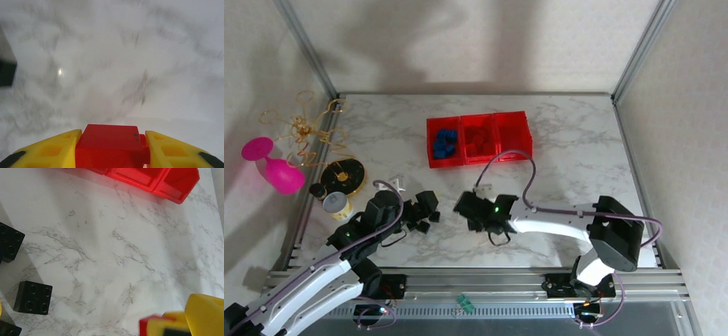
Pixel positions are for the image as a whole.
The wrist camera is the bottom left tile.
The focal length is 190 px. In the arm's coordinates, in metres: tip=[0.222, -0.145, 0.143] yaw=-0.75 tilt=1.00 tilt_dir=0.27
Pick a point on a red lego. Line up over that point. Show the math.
Red lego: pixel (144, 331)
Spot straight below the gripper: (18, 299)
Gap right in the image: about 0.140 m
Gap up in the image: about -0.035 m
Image right, in the arm's axes = (cos(yaw), sin(yaw)) = (cos(-0.75), sin(-0.75)) = (0.732, -0.682)
Image up, in the arm's axes = (-sin(yaw), cos(yaw)) = (0.682, 0.732)
Move = gap right * image right + gap up * image up = 0.140 * (0.732, -0.682) + (-0.035) * (0.682, 0.732) = (0.079, -0.121) m
Goal = tip + move = (0.222, -0.145) + (0.079, -0.121) = (0.301, -0.266) m
Length of the move = sqrt(0.079^2 + (-0.121)^2) = 0.145 m
Lined up before moving (within 0.02 m)? 0.145 >= 0.02, so no
